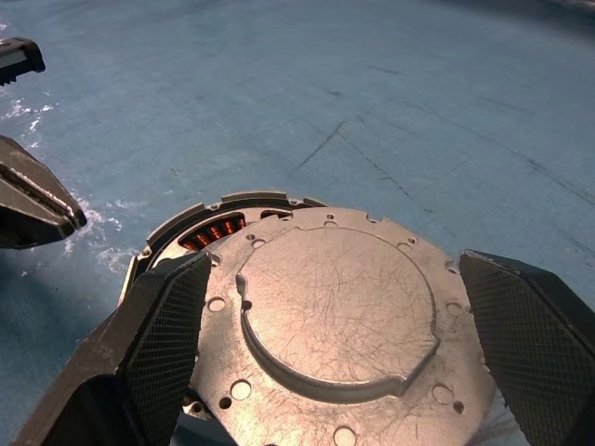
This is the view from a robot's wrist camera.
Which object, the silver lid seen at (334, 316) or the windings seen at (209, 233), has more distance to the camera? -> The windings.
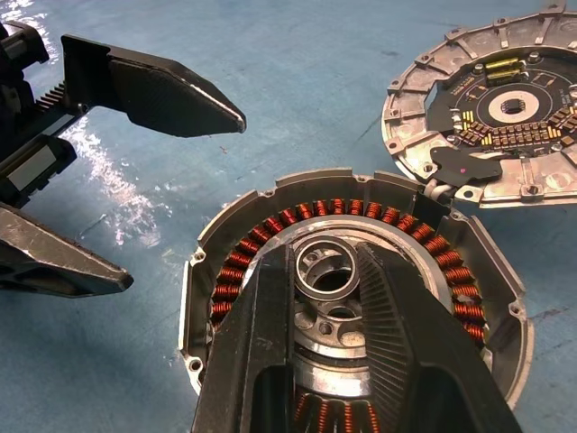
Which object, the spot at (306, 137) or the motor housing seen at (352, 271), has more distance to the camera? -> The spot at (306, 137).
